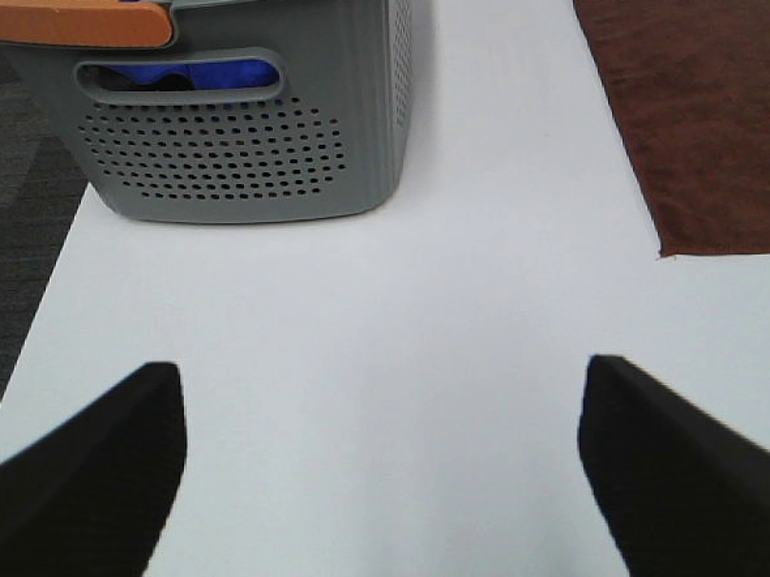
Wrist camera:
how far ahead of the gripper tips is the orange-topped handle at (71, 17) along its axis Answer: 0.254 m
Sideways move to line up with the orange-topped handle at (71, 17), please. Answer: 0.155 m left
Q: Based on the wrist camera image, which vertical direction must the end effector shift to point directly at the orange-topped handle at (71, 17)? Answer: Up
